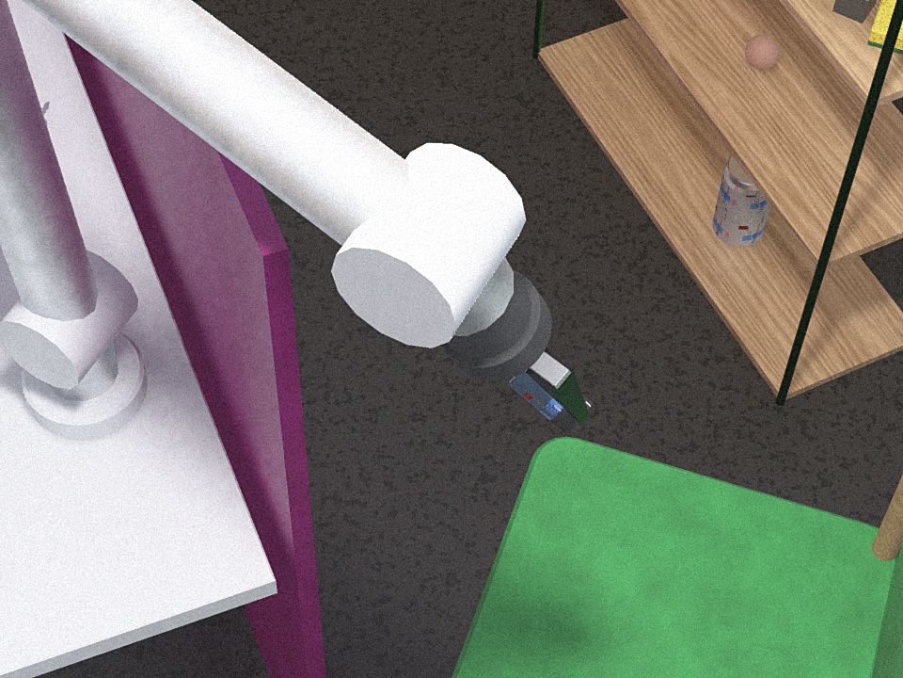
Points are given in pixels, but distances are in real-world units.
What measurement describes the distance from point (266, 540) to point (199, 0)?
4.706 ft

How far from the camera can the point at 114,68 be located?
1.289 meters

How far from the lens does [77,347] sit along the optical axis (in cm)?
174.3

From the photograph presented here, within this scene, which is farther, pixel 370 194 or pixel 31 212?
pixel 31 212

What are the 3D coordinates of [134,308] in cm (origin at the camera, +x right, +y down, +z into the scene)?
(-31.3, -3.0, 180.9)

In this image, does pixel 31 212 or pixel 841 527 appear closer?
pixel 31 212

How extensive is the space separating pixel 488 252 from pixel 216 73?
0.732 ft

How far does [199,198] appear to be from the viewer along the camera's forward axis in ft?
5.236

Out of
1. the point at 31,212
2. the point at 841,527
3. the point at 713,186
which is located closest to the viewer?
the point at 31,212

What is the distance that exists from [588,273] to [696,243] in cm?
17.5

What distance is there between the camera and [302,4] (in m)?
3.107

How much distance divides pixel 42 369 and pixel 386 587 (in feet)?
2.694

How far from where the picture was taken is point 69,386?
178.3 cm

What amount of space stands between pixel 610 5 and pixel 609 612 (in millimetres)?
1451

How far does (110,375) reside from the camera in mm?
1845

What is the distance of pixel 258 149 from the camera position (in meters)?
1.242

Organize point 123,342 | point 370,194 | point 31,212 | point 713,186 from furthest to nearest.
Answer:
1. point 713,186
2. point 123,342
3. point 31,212
4. point 370,194

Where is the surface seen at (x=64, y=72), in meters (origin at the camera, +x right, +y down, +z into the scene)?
(-0.454, -0.312, 2.151)

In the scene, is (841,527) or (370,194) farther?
(841,527)

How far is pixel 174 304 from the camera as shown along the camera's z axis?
6.908 feet

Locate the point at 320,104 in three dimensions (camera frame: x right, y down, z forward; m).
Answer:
(-0.090, -0.161, 1.253)

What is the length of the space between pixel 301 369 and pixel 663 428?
533 mm

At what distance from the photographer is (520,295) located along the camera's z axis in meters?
1.309
